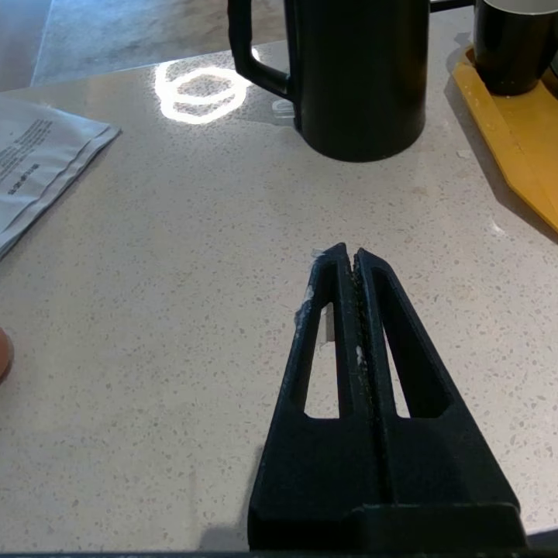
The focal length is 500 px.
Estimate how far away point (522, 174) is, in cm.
45.3
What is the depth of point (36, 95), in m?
0.669
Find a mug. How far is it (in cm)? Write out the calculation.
Position in the image: (518, 24)
Edge pixels: (474, 47), (557, 47)
Size in the image = 557 - 474 = 83 px
Physical size ≈ 7.9 cm
Depth = focal length × physical size / size in the image = 500 × 7.9 / 83 = 47.6 cm
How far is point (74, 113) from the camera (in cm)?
63.1
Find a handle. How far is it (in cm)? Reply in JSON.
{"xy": [257, 72], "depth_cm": 50.7}
